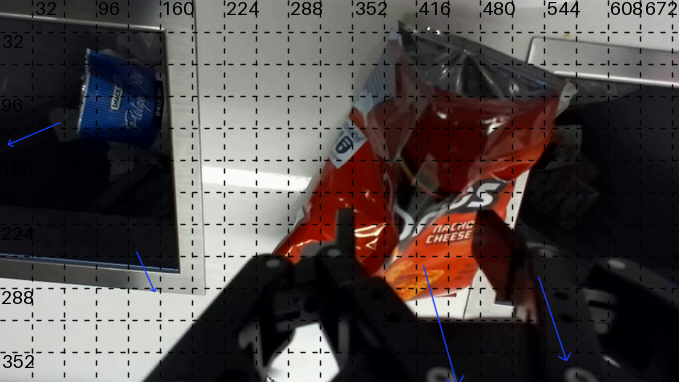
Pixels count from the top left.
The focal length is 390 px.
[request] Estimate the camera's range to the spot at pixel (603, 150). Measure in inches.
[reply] 21.9
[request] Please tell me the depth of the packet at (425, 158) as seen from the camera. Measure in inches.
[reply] 5.7
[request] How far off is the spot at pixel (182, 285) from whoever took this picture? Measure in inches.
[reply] 10.6
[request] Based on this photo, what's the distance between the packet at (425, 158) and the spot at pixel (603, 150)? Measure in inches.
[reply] 21.1
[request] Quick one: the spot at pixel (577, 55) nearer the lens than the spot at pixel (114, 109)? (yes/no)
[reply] yes
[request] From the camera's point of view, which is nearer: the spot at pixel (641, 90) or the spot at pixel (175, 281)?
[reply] spot at pixel (641, 90)
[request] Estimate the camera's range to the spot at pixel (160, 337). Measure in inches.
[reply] 11.3
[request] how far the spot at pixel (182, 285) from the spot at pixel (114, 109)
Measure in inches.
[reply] 10.7
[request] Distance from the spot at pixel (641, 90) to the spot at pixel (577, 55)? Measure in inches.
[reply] 1.9
